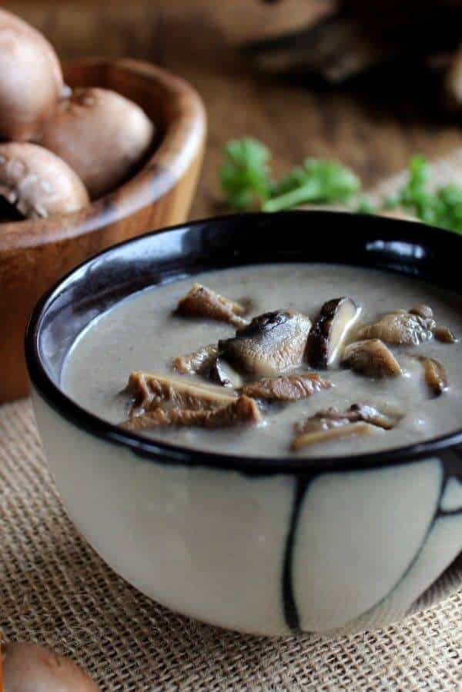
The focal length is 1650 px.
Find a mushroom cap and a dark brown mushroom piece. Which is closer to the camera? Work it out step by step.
Mushroom cap: pixel (99, 137), depth ≈ 57.0 cm
Dark brown mushroom piece: pixel (199, 417), depth ≈ 41.8 cm
Depths: 41.8 < 57.0
Answer: dark brown mushroom piece
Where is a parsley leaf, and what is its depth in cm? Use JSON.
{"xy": [246, 173], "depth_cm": 67.6}
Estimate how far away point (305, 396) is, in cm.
42.7
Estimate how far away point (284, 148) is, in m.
0.767
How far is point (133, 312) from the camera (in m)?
0.472
